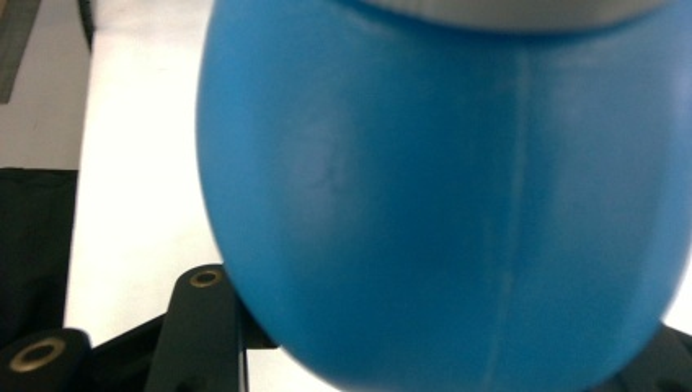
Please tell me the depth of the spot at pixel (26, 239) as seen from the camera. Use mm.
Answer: 337
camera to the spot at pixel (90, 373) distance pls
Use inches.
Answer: 2.5
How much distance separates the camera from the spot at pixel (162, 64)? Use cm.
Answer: 31.8
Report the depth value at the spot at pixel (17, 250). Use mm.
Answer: 333
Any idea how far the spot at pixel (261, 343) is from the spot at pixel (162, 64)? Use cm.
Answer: 31.9
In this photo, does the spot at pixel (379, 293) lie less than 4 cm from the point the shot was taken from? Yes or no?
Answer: No
